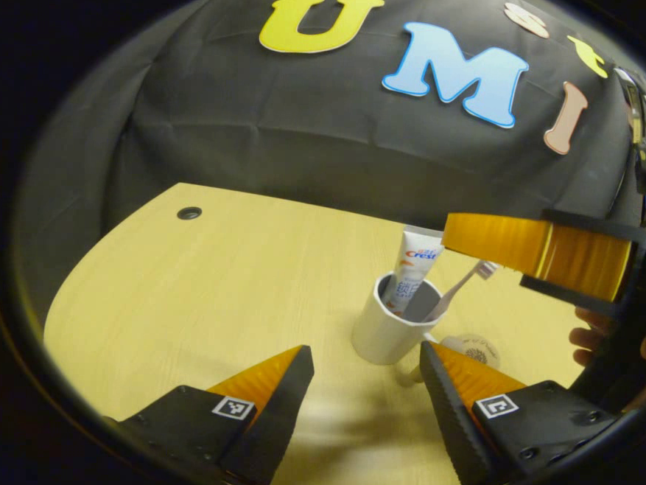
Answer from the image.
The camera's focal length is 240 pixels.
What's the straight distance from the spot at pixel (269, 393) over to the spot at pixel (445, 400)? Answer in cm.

around 8.0 cm

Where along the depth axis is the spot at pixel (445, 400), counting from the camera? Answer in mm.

around 72 mm

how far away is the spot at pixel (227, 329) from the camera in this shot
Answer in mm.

around 277 mm

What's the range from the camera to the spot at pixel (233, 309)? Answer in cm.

around 30.7 cm

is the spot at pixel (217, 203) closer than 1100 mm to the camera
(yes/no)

yes

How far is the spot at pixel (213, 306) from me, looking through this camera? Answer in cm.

around 30.3 cm

